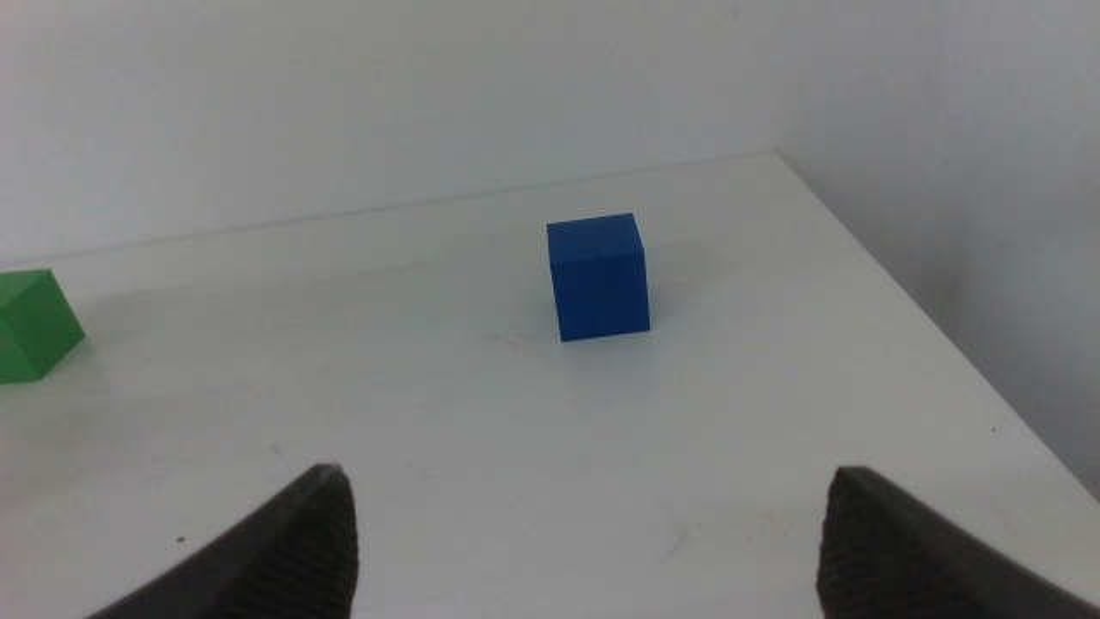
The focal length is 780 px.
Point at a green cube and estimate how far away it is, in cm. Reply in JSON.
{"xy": [35, 324], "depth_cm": 47.0}
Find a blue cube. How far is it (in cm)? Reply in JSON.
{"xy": [600, 277], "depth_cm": 41.4}
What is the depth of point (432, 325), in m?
0.47
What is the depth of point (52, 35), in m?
0.56
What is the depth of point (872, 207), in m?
0.67
